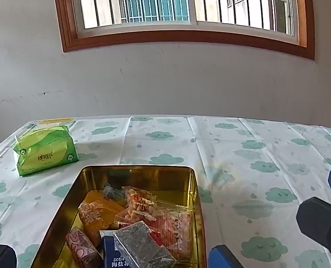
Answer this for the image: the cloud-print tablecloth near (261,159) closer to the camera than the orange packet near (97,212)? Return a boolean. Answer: False
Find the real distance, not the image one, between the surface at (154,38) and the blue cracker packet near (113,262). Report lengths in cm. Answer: 121.3
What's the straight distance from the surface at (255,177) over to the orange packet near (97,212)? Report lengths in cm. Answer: 30.1
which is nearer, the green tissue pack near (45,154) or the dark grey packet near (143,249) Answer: dark grey packet
